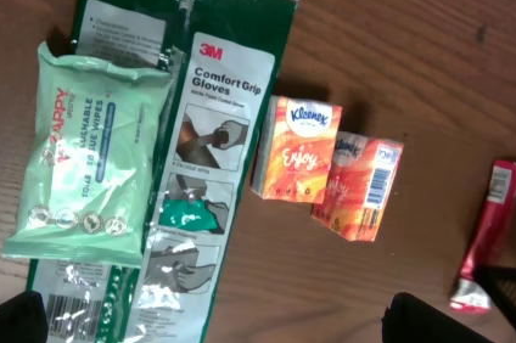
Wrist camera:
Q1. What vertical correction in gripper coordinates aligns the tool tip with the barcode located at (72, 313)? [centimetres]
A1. down 13.4 cm

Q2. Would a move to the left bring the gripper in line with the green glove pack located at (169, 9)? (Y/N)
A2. Y

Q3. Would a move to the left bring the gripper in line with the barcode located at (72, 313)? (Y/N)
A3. Y

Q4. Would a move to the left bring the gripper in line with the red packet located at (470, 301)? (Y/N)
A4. N

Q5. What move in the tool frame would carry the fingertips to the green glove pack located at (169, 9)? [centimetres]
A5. left 2.7 cm / up 5.7 cm / forward 20.2 cm

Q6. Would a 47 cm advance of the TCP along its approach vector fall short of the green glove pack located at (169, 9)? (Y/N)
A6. N

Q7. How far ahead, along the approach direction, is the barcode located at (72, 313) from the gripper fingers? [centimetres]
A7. 13.3 cm

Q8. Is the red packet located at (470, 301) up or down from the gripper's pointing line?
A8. down

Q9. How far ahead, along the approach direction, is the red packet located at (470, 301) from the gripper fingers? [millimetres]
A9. 237 mm

